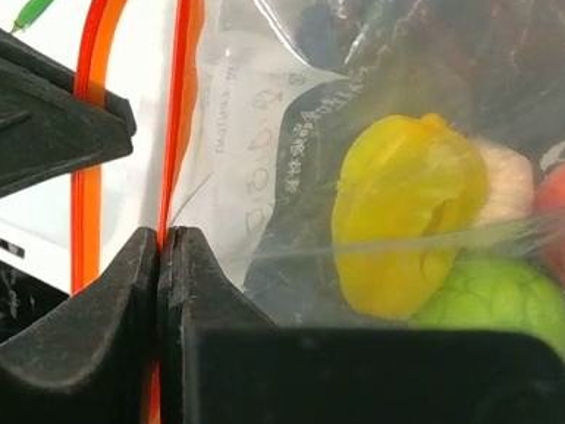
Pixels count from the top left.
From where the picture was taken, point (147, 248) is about 5 inches away.
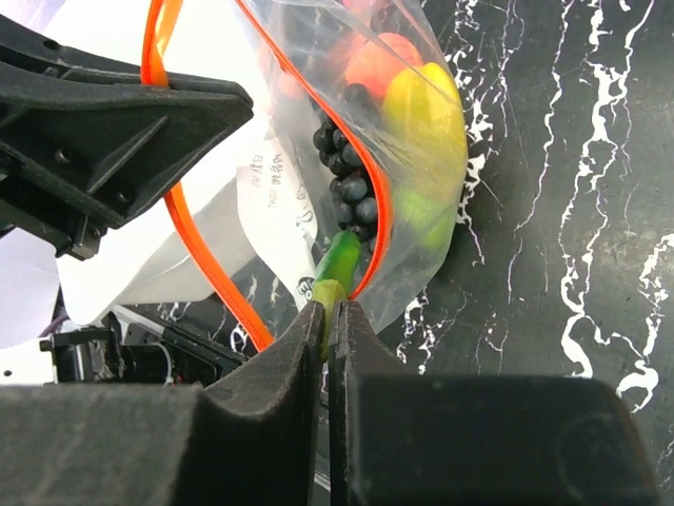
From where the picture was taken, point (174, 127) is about 8 inches away.
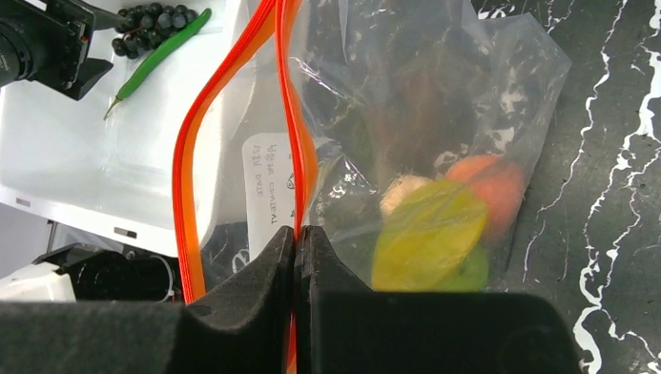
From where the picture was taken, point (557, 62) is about 13 inches away.
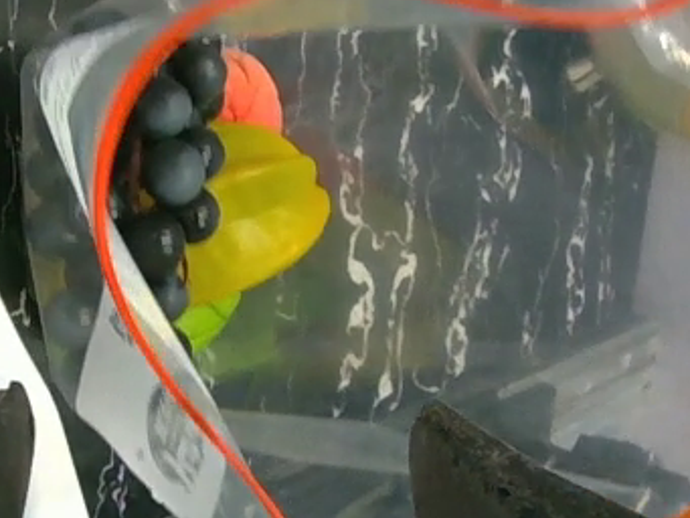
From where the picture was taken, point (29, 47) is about 13 inches away.
